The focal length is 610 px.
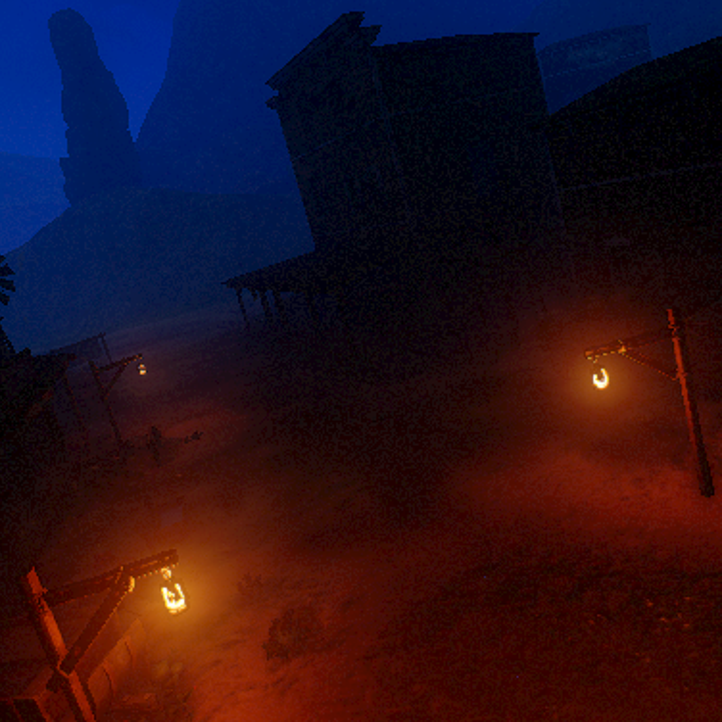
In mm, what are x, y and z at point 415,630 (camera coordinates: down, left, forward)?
(3996, -865, 9778)

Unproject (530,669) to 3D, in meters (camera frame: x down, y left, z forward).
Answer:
(3.97, -2.25, 8.44)

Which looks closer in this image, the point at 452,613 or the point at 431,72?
the point at 452,613

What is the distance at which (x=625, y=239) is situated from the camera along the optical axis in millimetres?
16943

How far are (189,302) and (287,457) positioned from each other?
4728cm

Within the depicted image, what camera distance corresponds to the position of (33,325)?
7266cm

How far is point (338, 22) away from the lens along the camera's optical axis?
2166 centimetres

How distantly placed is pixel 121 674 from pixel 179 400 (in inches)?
745

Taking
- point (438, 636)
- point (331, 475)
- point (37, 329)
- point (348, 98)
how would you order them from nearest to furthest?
1. point (438, 636)
2. point (331, 475)
3. point (348, 98)
4. point (37, 329)

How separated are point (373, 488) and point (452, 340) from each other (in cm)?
1096

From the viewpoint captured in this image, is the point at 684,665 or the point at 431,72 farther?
the point at 431,72

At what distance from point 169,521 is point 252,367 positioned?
1391cm

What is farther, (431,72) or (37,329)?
(37,329)

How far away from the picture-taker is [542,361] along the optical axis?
62.7 feet

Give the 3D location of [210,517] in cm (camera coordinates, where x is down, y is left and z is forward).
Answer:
(362, 353, 1547)

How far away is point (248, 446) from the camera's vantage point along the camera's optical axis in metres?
19.4

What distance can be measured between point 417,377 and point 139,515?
9.97 m

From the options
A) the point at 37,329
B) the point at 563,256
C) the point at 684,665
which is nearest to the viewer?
the point at 684,665

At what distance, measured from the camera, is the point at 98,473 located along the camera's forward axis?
62.1ft

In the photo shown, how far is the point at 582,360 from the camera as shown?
18.1 metres

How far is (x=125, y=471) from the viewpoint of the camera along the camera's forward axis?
1914 cm

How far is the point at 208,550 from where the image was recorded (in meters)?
14.0

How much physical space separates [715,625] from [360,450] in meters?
9.79
